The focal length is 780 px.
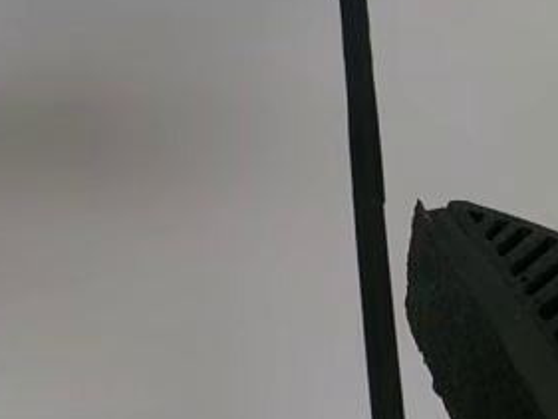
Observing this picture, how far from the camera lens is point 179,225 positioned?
0.454 m

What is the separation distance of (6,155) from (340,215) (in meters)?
0.203

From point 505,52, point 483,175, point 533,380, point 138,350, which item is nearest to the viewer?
point 533,380

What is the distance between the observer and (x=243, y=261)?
45.0 cm

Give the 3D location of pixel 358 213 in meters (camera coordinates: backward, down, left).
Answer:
(-0.469, 0.002, -0.046)

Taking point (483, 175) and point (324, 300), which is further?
point (483, 175)

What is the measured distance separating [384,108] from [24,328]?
0.255 m

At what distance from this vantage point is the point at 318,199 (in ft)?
1.544

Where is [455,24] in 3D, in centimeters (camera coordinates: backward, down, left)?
(-52.9, -12.3, -11.7)

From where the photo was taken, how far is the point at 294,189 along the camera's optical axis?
0.471m

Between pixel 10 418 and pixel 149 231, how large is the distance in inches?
5.00

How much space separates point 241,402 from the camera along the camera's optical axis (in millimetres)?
421

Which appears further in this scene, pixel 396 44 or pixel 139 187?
pixel 396 44

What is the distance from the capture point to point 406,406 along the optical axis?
0.430m

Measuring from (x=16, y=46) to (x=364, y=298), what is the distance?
0.270 m

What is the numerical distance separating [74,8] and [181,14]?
0.072 meters

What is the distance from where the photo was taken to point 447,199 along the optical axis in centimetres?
47.6

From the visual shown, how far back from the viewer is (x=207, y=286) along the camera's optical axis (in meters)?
0.442

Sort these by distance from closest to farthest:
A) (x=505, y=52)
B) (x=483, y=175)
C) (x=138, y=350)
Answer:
(x=138, y=350) → (x=483, y=175) → (x=505, y=52)

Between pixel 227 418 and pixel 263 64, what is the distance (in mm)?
222

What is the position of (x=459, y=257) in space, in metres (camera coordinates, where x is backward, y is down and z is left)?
(-0.102, 0.006, -0.023)

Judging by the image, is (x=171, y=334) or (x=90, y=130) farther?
(x=90, y=130)

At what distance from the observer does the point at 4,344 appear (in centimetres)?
41.6
